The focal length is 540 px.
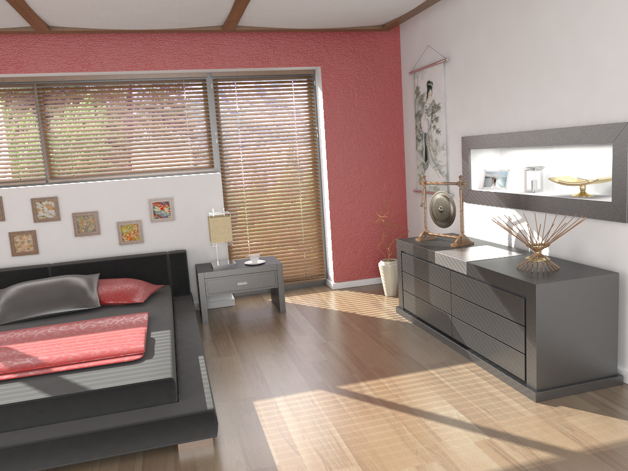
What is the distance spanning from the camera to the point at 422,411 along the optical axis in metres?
2.73

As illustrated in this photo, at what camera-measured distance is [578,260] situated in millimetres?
3169

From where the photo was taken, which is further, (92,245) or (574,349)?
(92,245)

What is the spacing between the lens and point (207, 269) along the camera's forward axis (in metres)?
4.51

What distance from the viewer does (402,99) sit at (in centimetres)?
524

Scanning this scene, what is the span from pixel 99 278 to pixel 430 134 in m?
3.04

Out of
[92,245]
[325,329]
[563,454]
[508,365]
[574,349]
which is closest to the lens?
[563,454]

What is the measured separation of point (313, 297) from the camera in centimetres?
505

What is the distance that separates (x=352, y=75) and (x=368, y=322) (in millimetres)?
2344

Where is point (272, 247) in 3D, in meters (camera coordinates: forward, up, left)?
(5.26, -0.12, 0.40)

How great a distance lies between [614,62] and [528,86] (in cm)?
69

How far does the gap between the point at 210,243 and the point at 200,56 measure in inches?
63.8

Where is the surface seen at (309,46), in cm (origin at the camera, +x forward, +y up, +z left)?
(494, 171, 4)

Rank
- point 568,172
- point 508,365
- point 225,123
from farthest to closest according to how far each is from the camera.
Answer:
point 225,123 → point 568,172 → point 508,365

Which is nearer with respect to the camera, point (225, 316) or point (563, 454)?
point (563, 454)

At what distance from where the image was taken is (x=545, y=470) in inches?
86.0

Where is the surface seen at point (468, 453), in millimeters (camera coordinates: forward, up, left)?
(2338, -937, -666)

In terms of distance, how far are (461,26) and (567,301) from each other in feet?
7.75

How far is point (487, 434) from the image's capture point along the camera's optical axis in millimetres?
2481

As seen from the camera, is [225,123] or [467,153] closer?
[467,153]

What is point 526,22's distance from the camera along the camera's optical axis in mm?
3398

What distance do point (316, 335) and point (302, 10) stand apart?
7.68 feet

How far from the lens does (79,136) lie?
475 centimetres
